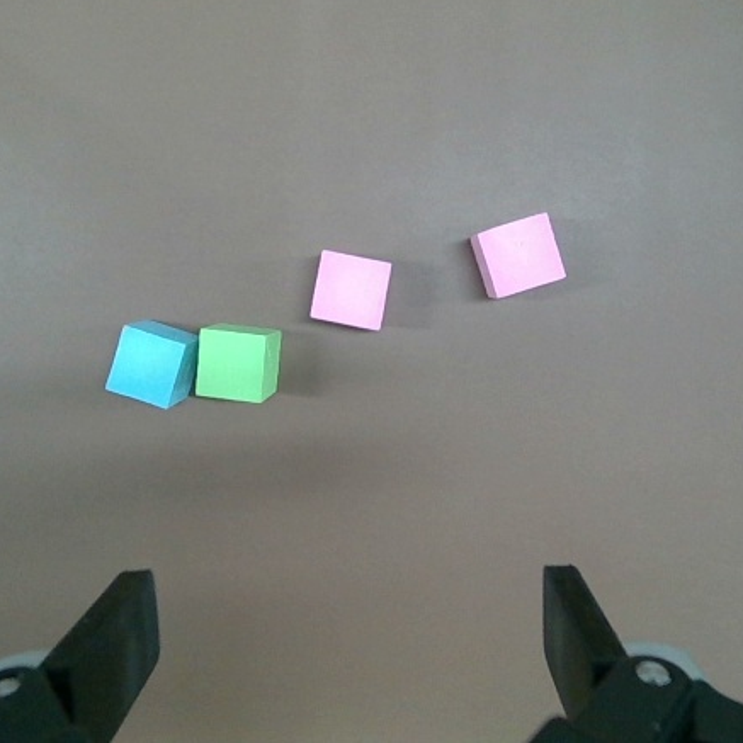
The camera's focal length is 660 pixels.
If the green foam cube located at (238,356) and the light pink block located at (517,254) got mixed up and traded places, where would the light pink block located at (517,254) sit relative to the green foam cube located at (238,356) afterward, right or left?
Left.
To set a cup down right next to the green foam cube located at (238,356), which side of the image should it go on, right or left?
Left.
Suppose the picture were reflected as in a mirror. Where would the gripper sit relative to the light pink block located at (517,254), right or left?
Right.
